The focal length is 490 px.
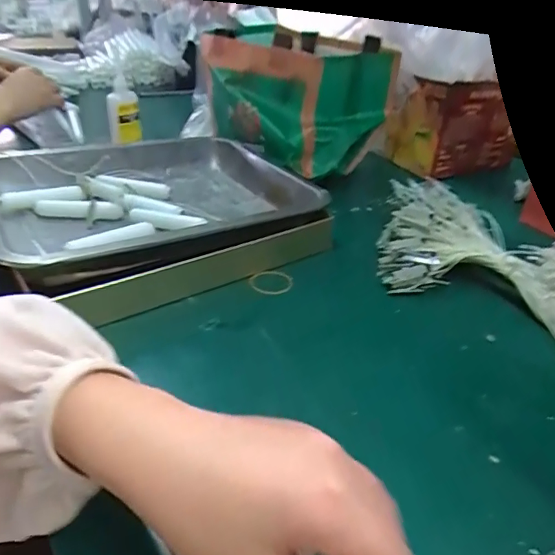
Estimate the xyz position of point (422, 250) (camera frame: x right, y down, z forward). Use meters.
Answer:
(0.150, -0.028, 0.508)

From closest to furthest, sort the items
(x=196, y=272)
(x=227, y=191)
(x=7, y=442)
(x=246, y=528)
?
(x=246, y=528) < (x=7, y=442) < (x=196, y=272) < (x=227, y=191)

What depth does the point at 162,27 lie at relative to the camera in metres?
1.36

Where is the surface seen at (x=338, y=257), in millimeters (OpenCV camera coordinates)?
(71, -24, 571)

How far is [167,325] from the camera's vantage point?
1.472 feet

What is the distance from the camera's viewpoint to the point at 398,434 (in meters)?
0.36

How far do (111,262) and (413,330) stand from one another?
28.5 cm

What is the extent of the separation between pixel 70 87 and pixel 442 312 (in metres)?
0.98

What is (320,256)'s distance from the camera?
564 millimetres

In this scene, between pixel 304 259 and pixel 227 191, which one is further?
pixel 227 191

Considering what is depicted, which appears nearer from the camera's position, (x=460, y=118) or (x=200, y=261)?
(x=200, y=261)

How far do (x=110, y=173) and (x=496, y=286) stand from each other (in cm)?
47.5

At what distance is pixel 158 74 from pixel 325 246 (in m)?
1.00

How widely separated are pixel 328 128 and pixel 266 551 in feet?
2.02

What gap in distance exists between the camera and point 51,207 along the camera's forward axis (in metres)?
0.55

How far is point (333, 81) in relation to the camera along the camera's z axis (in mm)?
677

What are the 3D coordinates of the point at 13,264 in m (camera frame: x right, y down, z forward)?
(-0.207, -0.010, 0.387)

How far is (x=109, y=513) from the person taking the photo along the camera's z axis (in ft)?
0.88

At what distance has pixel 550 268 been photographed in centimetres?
46.6

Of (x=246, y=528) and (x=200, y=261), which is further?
(x=200, y=261)

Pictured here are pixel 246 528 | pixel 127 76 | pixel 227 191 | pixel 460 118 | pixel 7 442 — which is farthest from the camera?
pixel 127 76

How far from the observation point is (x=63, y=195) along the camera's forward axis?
1.845 ft

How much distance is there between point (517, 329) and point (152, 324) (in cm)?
34.1
